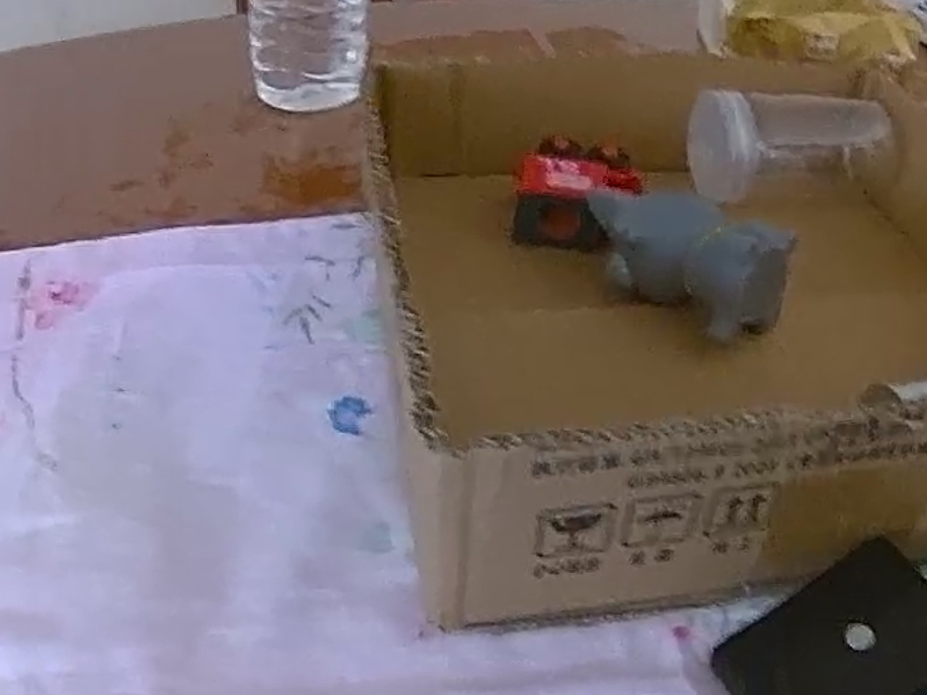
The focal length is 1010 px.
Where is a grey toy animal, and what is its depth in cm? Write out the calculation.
Position in the image: (675, 250)
Endpoints: (603, 227), (782, 298)
Apparent size = sqrt((782 - 603)**2 + (298 - 227)**2) = 193 px
Real size ~ 7.0 cm
Depth = focal length * real size / apparent size = 1010 * 7.0 / 193 = 36.6 cm
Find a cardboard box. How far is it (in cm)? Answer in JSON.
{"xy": [675, 483], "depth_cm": 25.6}
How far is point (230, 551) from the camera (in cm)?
31.4
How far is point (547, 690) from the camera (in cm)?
28.2
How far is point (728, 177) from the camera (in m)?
0.417
